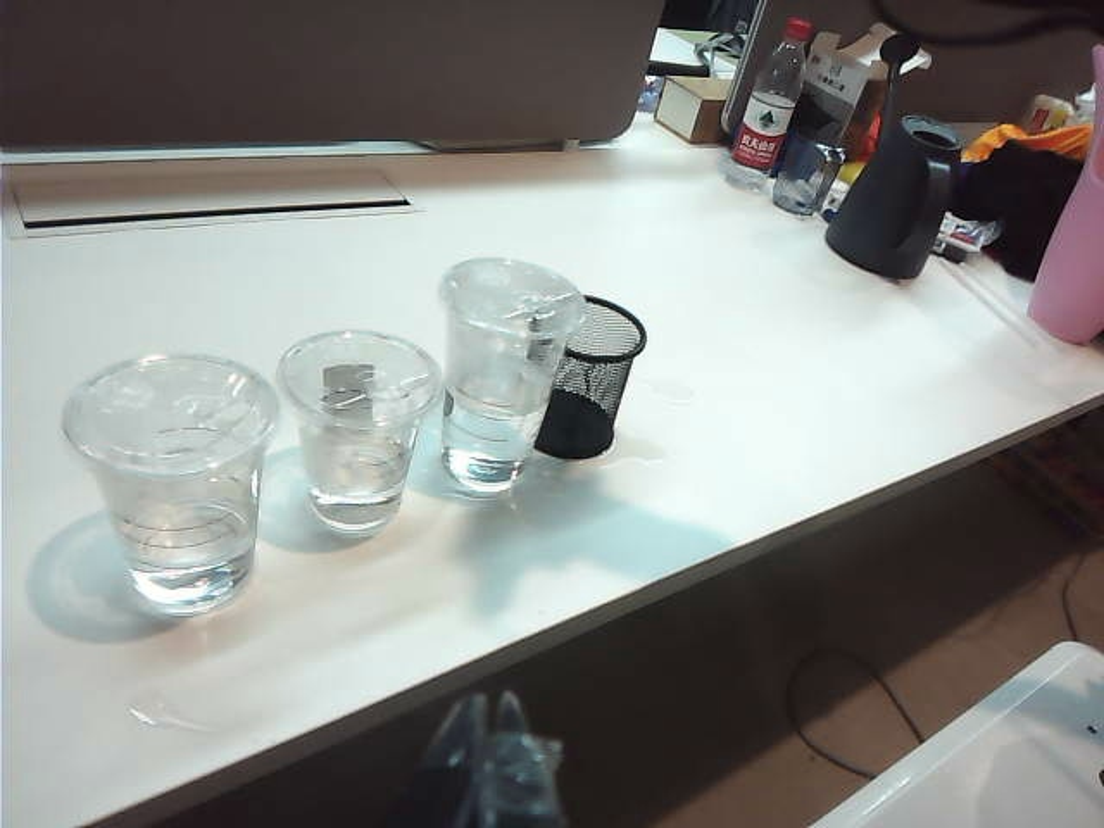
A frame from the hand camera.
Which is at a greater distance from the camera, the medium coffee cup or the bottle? The bottle.
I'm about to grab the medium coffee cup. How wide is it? About 8.7 centimeters.
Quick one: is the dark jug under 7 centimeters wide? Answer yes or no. No.
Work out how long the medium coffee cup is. About 13.6 centimeters.
